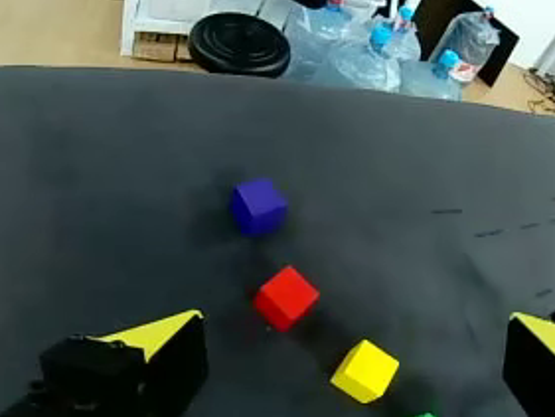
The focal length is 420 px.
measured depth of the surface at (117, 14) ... 1.65 metres
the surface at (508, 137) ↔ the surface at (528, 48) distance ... 2.49 metres
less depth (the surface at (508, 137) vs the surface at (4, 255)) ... the surface at (4, 255)
